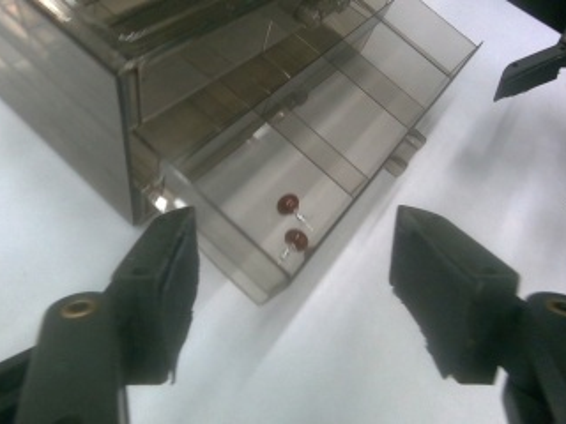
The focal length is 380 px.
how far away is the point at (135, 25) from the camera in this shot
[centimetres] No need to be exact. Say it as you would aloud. Twelve centimetres.
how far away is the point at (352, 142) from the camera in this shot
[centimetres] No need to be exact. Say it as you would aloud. Twenty-seven centimetres.
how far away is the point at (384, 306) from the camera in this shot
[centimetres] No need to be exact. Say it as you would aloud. Twenty-one centimetres.
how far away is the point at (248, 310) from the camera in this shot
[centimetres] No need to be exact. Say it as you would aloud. Nineteen centimetres.
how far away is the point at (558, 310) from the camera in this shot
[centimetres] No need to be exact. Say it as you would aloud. Seven centimetres.
